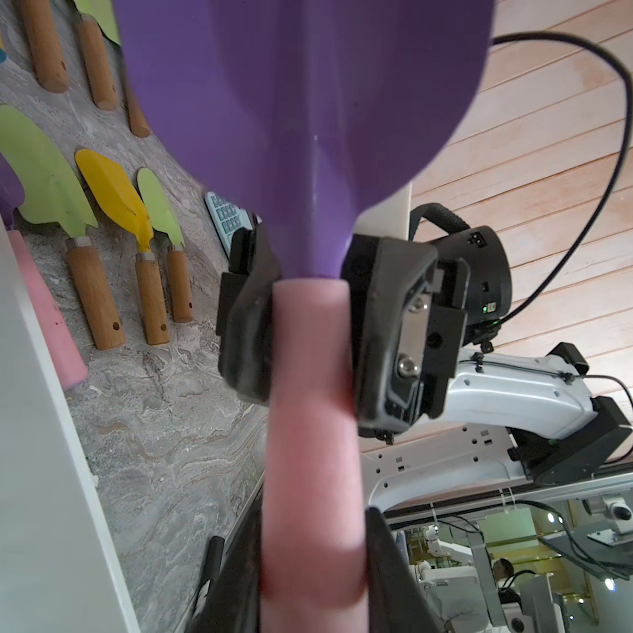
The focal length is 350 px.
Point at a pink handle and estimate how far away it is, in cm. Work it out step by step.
Location: (312, 521)
Edges: (266, 456), (359, 456)
Span in the image = 359 - 266 = 93 px
Actual span ~ 2.0 cm
Distance = focal length * actual span / span in the image = 350 * 2.0 / 93 = 7.5 cm
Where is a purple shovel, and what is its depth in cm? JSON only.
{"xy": [2, 179], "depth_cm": 23.3}
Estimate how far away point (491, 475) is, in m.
0.394
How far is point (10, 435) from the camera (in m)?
0.173
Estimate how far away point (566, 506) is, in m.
0.720
